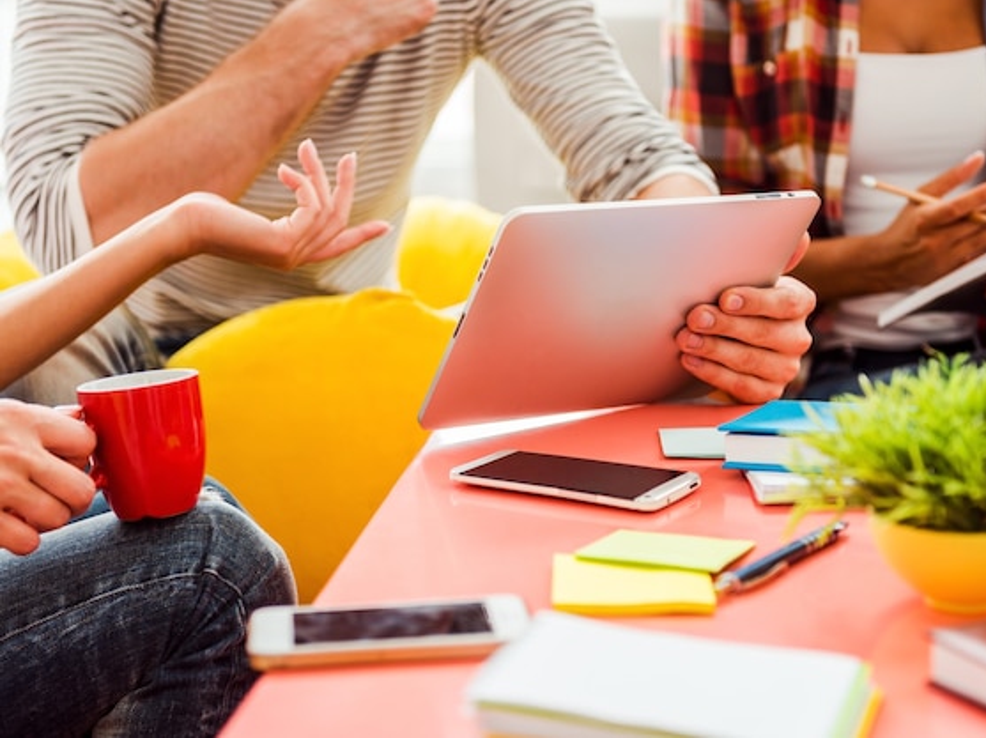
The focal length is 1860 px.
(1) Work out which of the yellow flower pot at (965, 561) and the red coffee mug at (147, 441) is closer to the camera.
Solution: yellow flower pot
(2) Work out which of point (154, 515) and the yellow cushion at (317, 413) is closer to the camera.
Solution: point (154, 515)
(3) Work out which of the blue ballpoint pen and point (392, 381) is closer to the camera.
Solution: blue ballpoint pen
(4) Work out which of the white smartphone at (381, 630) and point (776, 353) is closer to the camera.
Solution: white smartphone at (381, 630)
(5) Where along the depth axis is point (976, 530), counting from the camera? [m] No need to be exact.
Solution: 1.0
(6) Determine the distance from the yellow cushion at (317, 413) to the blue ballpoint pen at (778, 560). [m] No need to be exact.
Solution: 0.9
